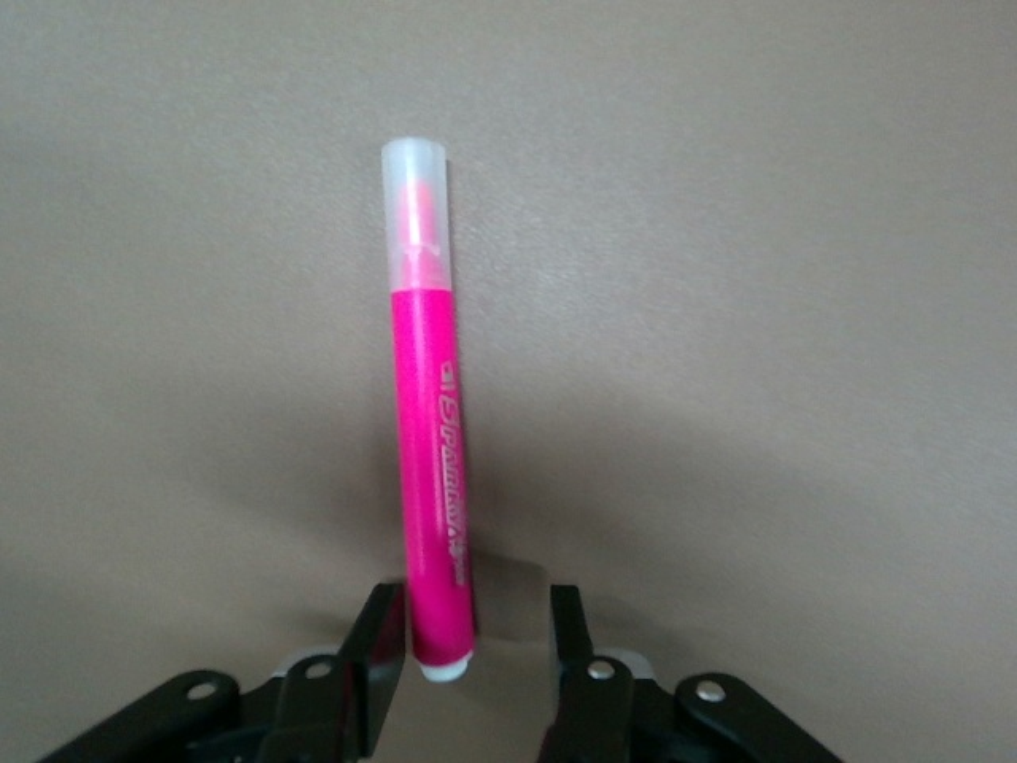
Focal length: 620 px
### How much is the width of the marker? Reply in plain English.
That'd be about 0.6 inches.

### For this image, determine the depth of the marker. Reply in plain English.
Depth: 5.7 inches.

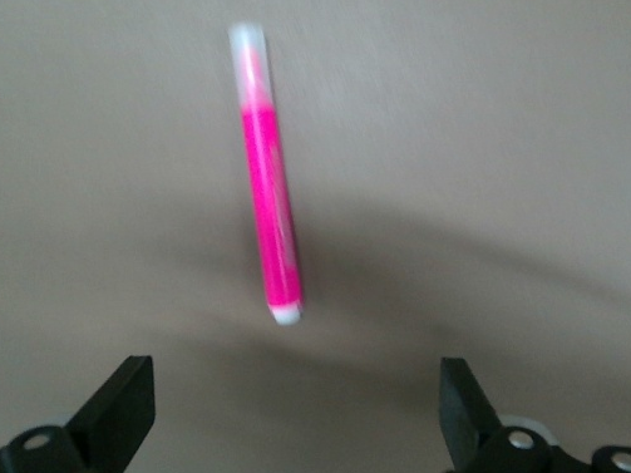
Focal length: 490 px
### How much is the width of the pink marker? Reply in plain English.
That'd be about 0.6 inches.

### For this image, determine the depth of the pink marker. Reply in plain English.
Depth: 8.4 inches.

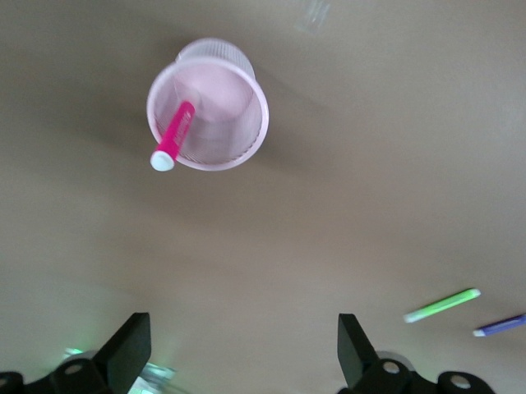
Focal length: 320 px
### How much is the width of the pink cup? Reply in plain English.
That'd be about 3.5 inches.

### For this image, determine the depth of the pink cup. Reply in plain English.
Depth: 12.3 inches.

